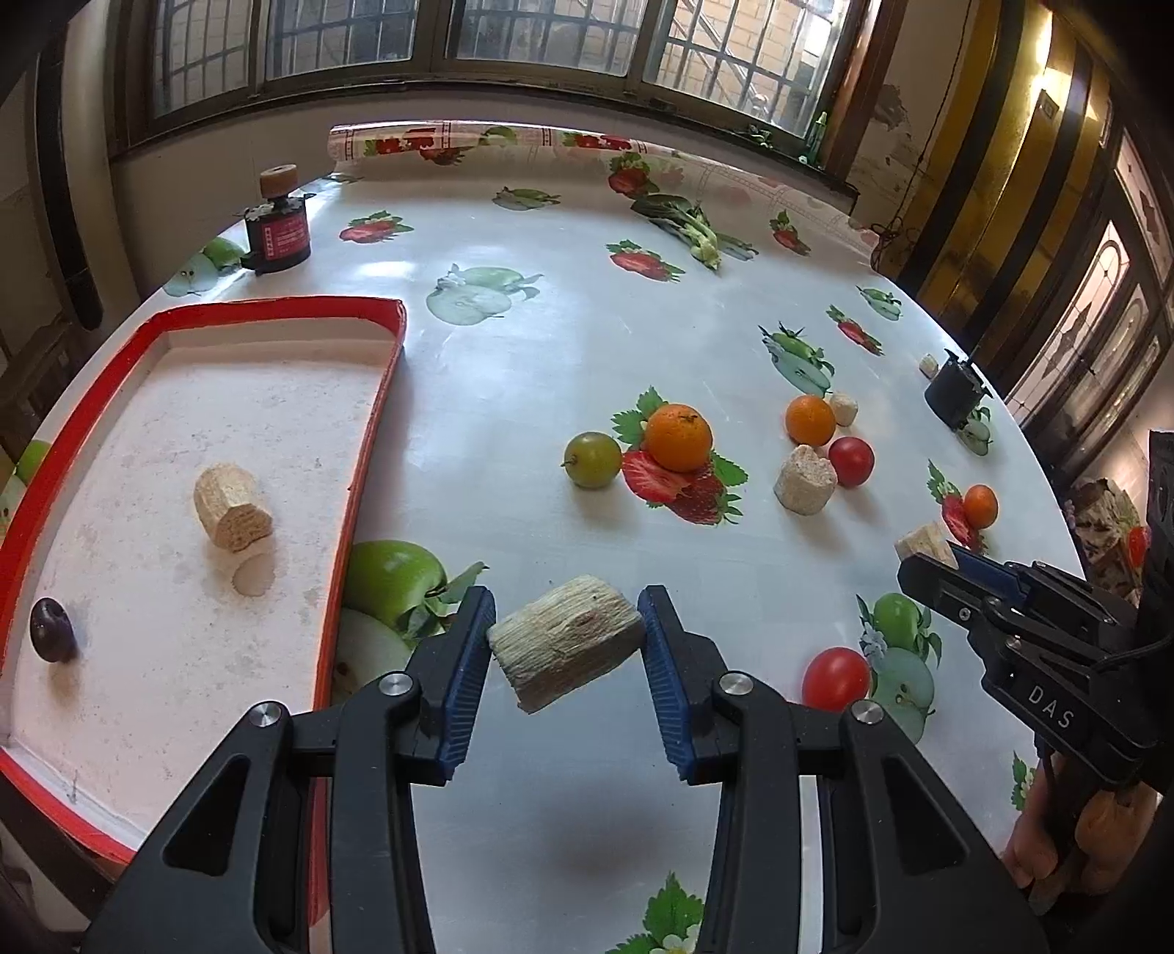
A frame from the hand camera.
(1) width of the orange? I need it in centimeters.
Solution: 3.7
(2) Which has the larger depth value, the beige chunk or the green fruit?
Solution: green fruit
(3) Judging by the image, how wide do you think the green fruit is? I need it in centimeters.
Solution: 2.7
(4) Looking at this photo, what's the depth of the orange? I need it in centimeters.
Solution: 21.8
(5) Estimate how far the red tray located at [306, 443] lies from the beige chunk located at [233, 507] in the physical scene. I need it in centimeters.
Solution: 6.4
